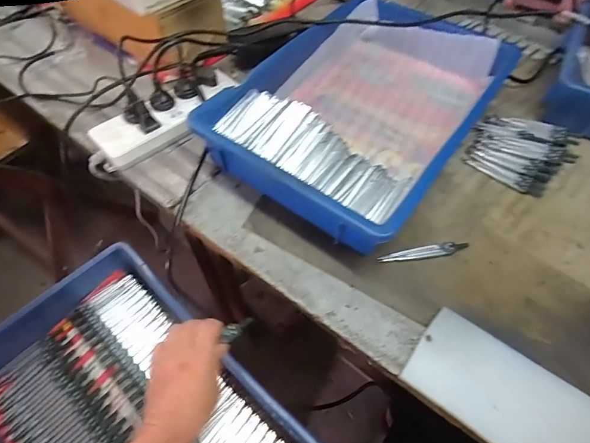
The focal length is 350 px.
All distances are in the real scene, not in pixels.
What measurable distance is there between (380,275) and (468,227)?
134mm

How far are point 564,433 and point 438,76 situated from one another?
1.707 ft

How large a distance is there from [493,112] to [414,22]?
195 mm

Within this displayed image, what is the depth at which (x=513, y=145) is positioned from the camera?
1.643ft

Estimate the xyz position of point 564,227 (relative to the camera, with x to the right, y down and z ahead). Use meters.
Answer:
(0.343, 0.008, 0.447)

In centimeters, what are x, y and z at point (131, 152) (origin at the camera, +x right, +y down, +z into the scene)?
(-22.0, -9.1, 46.9)

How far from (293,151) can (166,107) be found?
8.62 inches

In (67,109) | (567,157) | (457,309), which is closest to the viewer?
(457,309)

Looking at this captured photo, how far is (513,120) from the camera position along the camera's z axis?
534 mm

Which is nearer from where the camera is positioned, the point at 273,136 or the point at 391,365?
the point at 391,365

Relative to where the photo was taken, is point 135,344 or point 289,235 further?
point 135,344

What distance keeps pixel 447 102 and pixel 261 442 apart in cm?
56.6

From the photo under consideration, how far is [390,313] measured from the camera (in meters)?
0.375

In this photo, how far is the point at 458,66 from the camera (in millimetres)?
581

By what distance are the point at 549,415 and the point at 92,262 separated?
591mm

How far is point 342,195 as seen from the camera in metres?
0.421

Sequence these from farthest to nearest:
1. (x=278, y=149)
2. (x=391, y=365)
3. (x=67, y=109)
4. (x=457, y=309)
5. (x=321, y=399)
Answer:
(x=321, y=399) → (x=67, y=109) → (x=278, y=149) → (x=457, y=309) → (x=391, y=365)

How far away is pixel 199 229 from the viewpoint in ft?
1.414

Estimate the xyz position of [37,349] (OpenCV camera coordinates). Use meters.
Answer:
(-0.380, 0.190, 0.499)

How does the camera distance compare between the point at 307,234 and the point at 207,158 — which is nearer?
the point at 307,234

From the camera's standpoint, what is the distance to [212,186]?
47.1 cm

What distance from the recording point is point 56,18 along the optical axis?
67.4cm

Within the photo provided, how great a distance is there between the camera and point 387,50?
642mm
